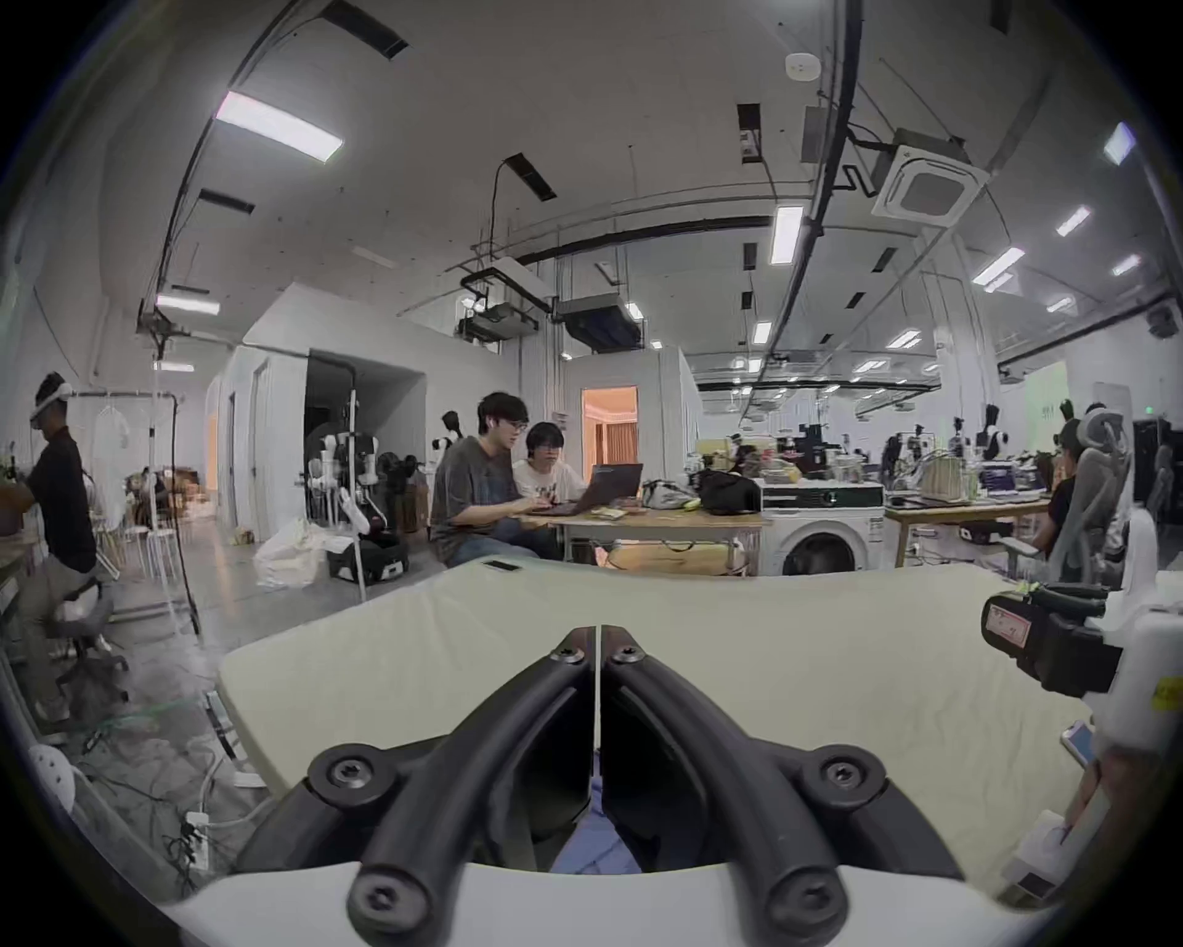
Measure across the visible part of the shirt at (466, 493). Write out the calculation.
Actual size ≈ 53.4 cm
Endpoints: (432, 538), (500, 452)
Apparent size = √((500 − 432)² + (538 − 452)²) = 110 px
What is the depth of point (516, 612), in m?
0.82
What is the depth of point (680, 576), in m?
1.12
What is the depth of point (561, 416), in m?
6.64
